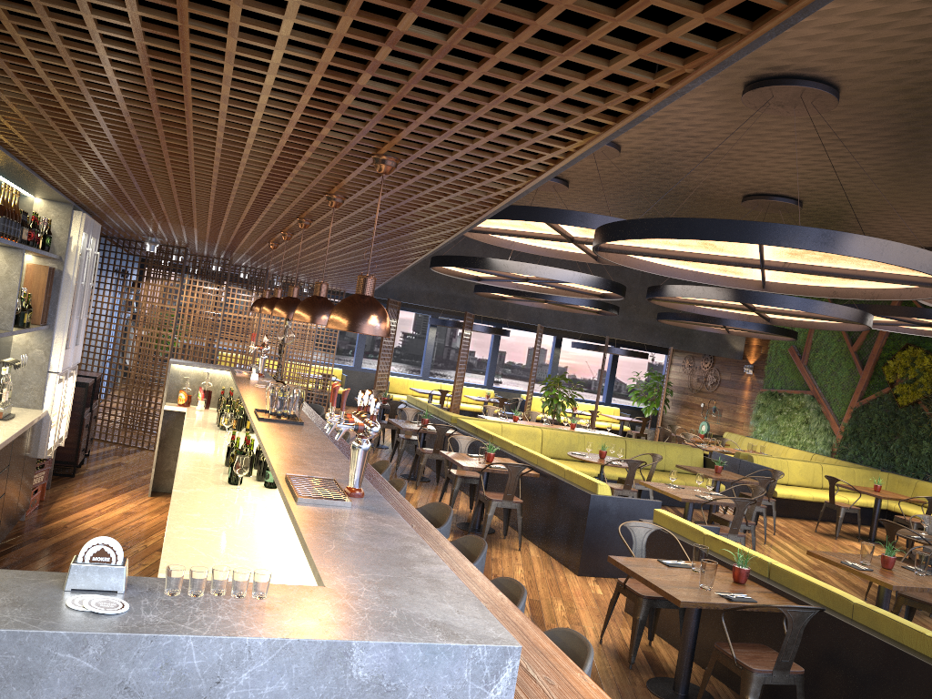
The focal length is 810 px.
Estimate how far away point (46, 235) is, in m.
6.180
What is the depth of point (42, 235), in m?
6.446
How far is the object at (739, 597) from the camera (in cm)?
498.4
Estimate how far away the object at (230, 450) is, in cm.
563.6
